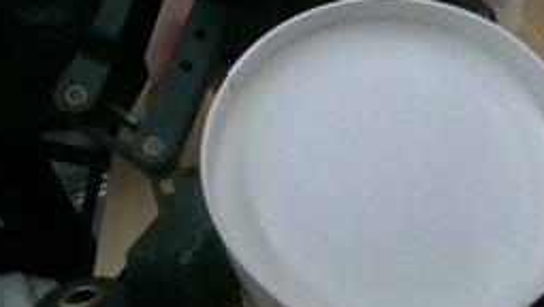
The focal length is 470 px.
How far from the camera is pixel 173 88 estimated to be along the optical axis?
5.38 inches

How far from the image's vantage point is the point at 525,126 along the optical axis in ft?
0.244

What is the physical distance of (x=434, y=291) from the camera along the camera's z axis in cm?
6.5

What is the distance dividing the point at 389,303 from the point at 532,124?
1.56 inches

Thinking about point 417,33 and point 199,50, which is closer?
point 417,33

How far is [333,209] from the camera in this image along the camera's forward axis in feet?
0.235

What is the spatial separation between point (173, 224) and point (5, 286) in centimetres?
32.1

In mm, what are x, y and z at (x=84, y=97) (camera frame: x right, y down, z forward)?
(-49, -15, 133)

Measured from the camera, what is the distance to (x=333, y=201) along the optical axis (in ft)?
0.237

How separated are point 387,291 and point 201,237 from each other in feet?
0.098

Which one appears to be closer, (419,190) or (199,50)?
(419,190)

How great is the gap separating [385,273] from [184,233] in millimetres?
32

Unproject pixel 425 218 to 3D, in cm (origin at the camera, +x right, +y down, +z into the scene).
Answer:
(2.4, 1.0, 6.9)

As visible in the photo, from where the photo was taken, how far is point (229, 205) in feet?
0.246

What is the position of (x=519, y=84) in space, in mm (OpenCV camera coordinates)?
(44, -12, 78)

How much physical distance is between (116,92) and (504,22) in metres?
0.266

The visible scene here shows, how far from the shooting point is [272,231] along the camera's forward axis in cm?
7.2

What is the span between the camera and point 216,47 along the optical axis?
14.2cm

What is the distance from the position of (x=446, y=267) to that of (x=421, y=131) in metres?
0.023

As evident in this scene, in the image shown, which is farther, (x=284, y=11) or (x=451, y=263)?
(x=284, y=11)

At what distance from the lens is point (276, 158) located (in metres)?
0.078
